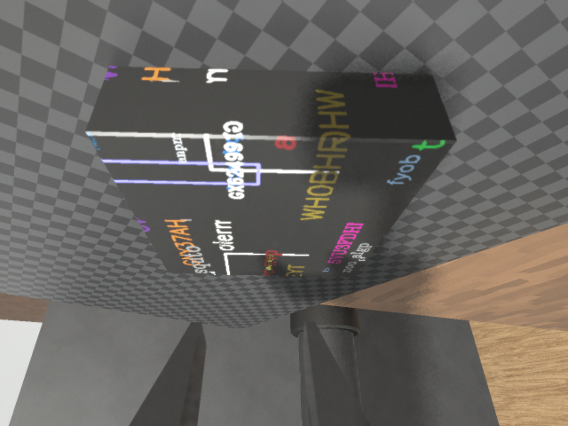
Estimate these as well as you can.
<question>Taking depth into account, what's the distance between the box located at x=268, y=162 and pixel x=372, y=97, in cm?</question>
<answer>4.3 cm</answer>
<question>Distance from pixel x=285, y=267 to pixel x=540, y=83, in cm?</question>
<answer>14.4 cm</answer>
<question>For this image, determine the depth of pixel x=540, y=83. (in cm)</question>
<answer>13.7 cm</answer>
